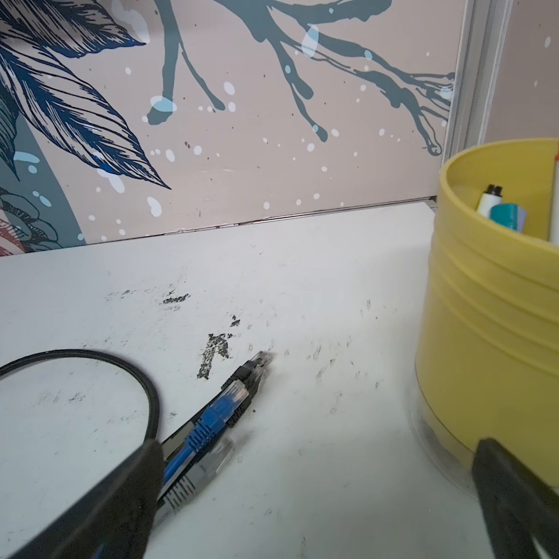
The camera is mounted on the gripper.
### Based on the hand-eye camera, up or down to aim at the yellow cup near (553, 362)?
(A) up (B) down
A

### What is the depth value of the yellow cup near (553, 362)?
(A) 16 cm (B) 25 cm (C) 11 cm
C

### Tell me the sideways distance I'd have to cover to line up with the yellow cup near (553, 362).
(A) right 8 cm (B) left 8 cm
A

